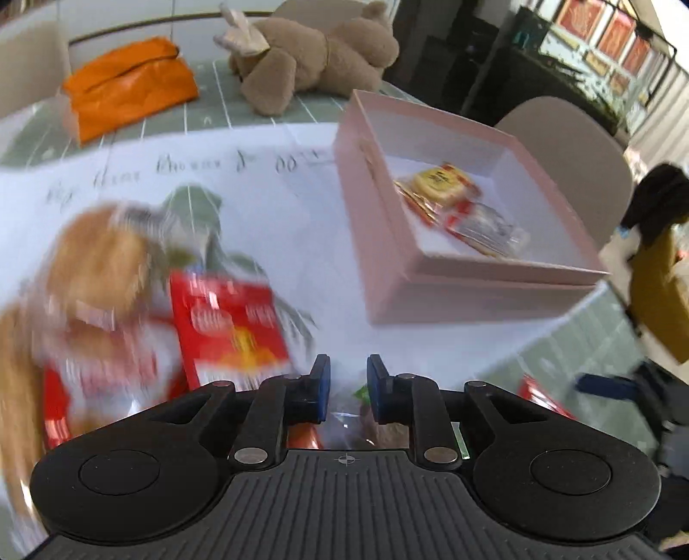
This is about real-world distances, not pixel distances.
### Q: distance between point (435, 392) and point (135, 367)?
4.8 inches

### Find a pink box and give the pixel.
(431, 297)

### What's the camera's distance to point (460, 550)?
1.4 inches

